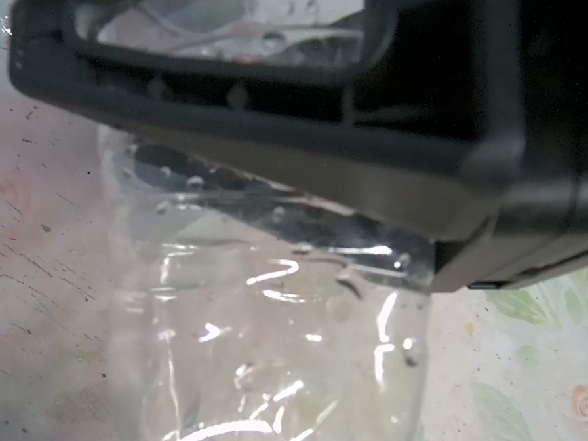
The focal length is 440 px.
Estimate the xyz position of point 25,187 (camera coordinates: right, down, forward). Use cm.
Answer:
(-13.5, -1.5, 21.8)

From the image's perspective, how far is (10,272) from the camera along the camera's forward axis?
0.196 meters

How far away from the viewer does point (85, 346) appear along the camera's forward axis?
7.54 inches

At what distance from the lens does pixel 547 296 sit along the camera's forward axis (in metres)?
0.327

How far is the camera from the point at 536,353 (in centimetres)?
29.8

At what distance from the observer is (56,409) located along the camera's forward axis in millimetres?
174

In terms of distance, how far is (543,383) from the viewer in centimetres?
28.8

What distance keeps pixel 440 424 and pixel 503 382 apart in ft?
0.192

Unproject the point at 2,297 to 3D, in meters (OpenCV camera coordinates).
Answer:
(-0.134, 0.032, 0.189)

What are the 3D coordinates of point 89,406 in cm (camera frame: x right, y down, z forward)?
(-9.2, 7.7, 18.0)

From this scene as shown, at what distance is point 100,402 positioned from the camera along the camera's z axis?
0.597 ft

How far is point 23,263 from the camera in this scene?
0.200m

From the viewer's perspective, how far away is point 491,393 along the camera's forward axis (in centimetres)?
26.8
